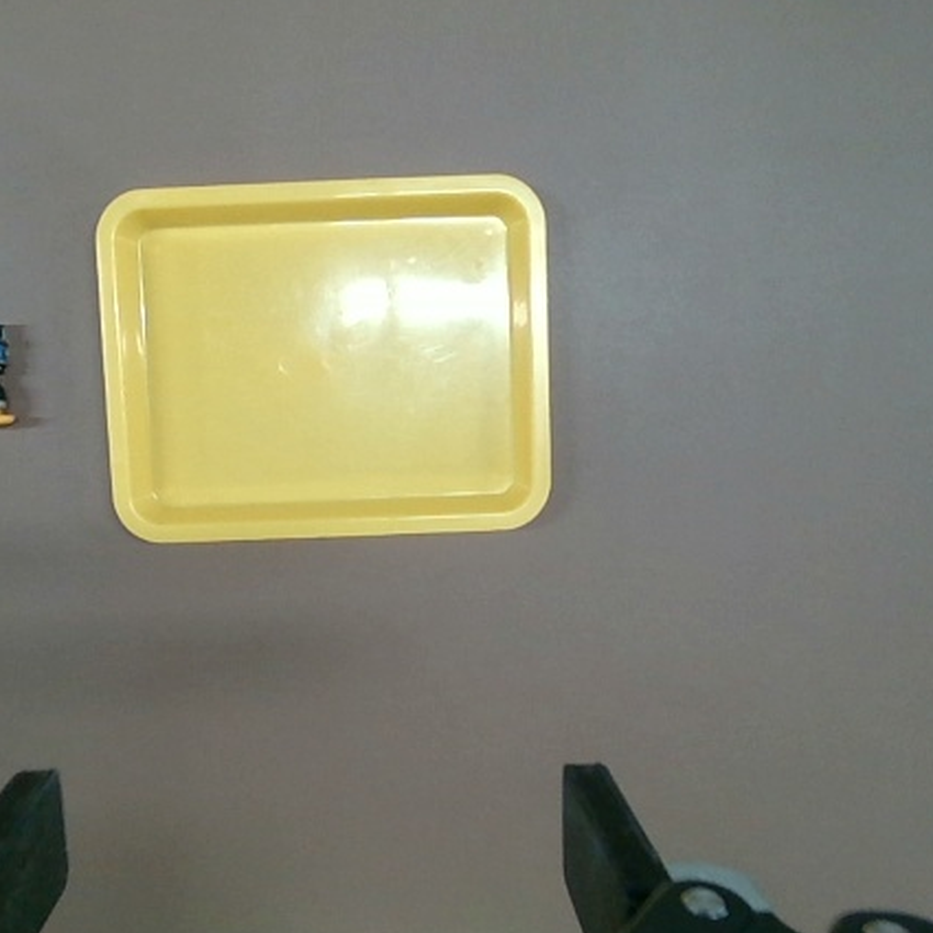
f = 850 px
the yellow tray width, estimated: 0.33m
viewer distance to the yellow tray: 0.66m
